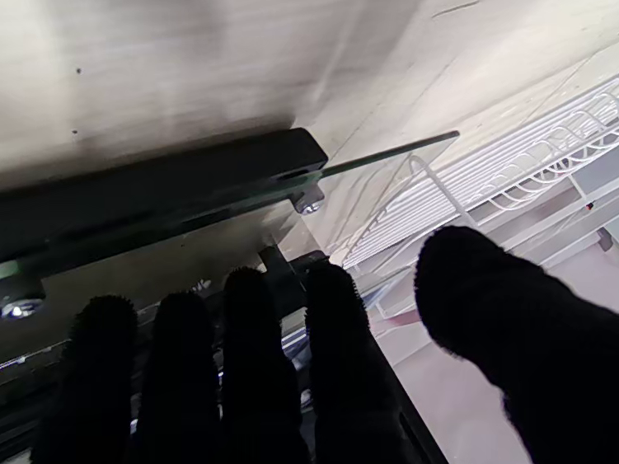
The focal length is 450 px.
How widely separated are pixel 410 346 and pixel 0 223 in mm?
672

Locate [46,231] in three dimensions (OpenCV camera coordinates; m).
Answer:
(-0.069, 0.000, 0.116)

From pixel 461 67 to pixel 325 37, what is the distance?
0.11 metres

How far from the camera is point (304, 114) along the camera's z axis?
6.91 inches

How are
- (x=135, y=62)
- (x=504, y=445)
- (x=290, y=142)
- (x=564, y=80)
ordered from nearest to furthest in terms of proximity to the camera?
(x=135, y=62) → (x=290, y=142) → (x=564, y=80) → (x=504, y=445)

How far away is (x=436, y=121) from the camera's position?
273 mm

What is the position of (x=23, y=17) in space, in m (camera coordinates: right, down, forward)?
(-0.053, -0.040, 0.081)

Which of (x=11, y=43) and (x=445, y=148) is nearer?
(x=11, y=43)

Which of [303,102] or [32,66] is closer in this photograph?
[32,66]

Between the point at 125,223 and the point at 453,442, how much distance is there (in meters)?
0.69

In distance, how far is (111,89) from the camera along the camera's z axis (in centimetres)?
10.9

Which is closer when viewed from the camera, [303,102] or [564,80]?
[303,102]

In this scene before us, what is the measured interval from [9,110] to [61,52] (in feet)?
0.06

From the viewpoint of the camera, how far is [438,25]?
168 mm

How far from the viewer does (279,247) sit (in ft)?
1.04

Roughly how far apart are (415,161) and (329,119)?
5.09 inches

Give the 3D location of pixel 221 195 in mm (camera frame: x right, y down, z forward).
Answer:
(-29, -12, 144)

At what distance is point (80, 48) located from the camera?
0.09 metres

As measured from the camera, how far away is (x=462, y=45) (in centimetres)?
19.7

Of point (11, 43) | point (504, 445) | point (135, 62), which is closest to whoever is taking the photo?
point (11, 43)

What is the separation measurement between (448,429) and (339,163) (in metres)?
0.59

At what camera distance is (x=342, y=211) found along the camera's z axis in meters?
0.33

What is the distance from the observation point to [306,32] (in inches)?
5.13
